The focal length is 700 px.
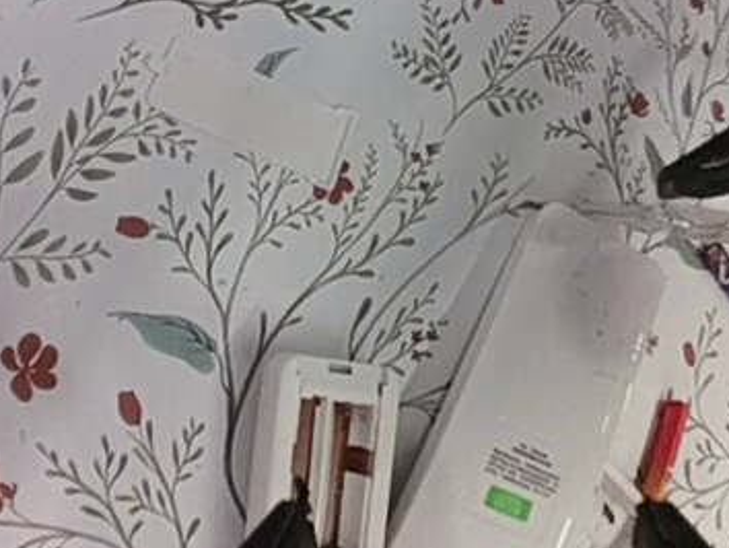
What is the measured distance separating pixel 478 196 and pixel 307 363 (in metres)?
0.088

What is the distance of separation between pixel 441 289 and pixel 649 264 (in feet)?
0.247

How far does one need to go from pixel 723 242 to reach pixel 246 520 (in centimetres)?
23.2

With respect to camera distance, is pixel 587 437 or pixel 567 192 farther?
pixel 567 192

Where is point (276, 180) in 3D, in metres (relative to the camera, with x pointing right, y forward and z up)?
(-0.026, 0.208, 0.027)

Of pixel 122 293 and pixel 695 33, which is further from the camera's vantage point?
pixel 695 33

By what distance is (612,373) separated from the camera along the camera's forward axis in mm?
218

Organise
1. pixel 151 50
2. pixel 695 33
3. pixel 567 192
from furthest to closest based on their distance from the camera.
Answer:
pixel 695 33 > pixel 567 192 > pixel 151 50

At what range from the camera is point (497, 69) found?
24.4cm

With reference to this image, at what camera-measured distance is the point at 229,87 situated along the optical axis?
203 mm

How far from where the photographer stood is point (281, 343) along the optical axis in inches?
8.05

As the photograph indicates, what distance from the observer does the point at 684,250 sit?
0.907 feet

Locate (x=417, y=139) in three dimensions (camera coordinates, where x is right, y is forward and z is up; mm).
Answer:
(17, 228, 44)

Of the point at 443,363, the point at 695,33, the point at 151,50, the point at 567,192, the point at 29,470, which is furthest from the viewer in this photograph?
the point at 695,33

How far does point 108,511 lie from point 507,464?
0.377ft

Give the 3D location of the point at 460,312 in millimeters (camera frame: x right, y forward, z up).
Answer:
(31, 229, -13)

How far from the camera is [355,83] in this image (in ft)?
0.725

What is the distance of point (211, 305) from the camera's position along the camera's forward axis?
197 mm

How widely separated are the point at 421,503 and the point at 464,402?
0.033m

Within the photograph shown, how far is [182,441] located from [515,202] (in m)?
0.137

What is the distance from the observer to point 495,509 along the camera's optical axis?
0.198 m

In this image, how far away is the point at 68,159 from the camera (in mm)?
184

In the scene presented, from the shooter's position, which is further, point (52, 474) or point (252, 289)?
point (252, 289)
